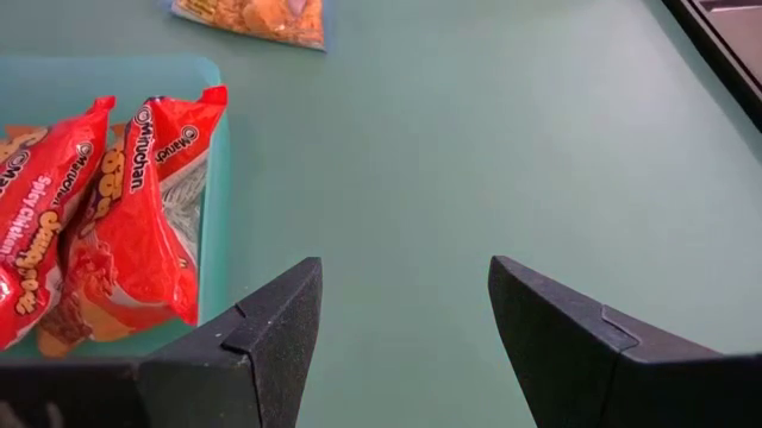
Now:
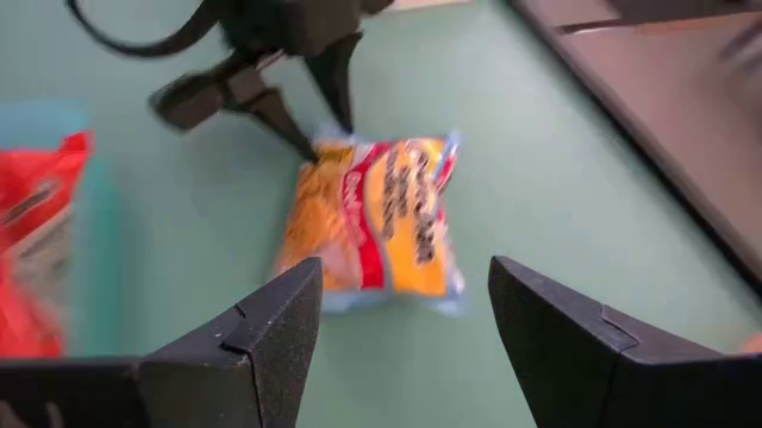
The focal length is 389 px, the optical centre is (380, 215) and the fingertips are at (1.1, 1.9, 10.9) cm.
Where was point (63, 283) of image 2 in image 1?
[194, 219]
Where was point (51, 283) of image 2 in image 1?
[186, 218]
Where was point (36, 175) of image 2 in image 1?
[182, 123]
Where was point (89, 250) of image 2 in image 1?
[214, 192]
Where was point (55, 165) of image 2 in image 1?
[197, 115]
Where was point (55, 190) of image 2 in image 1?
[195, 138]
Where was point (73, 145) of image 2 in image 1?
[212, 98]
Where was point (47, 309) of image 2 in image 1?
[181, 241]
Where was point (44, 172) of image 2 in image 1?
[188, 121]
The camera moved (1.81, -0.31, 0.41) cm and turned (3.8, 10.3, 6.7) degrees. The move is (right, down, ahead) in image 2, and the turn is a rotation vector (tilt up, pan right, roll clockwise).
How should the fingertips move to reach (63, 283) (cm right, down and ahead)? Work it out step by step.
In image 1: (194, 219)
Lens distortion: small, but the shift is too small to rely on once the turn is undone
Depth ≈ 20.3 cm
Right of the camera ≈ -16.8 cm
Down from the camera ≈ 3.6 cm
From the fingertips = (right, down, depth) − fingertips = (-16.8, 3.6, 20.3) − (1.1, 1.9, 10.9) = (-17.9, 1.7, 9.4) cm
Between the fingers? no
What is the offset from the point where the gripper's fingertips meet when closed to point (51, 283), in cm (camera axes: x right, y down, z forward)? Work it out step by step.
In image 1: (186, 218)
Lens distortion: small
Without the rotation = (186, 218) rotated by (-3.8, -10.3, -6.7) degrees = (91, 276)
Disparity in x = 91 − 51 = 40 px
Pixels from centre = 91 − 380 = -289 px
Depth = (focal length × move right − pixels from centre × move ahead) ÷ disparity = (389 × 1.81 − (-289) × 0.41) ÷ 40 = (704.09 − (-118.49)) ÷ 40 = 822.58 ÷ 40 = 20.6 cm
Right of the camera ≈ -17.7 cm
Down from the camera ≈ 3.7 cm
From the fingertips = (right, down, depth) − fingertips = (-17.7, 3.7, 20.6) − (1.1, 1.9, 10.9) = (-18.8, 1.8, 9.7) cm
Between the fingers? no
